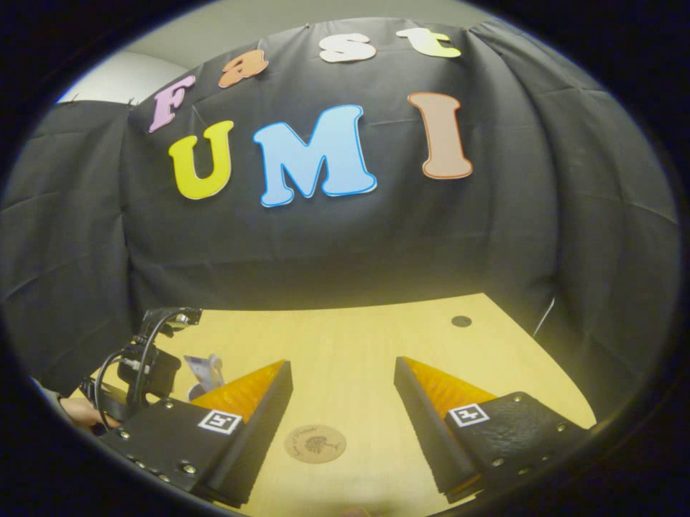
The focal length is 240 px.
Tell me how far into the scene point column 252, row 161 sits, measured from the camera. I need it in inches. 25.4
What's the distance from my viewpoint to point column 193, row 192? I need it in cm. 69.9
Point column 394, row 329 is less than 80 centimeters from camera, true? Yes.
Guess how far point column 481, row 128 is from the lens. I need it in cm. 48.4
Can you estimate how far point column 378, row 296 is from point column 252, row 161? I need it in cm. 63.1
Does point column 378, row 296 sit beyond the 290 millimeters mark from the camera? Yes.
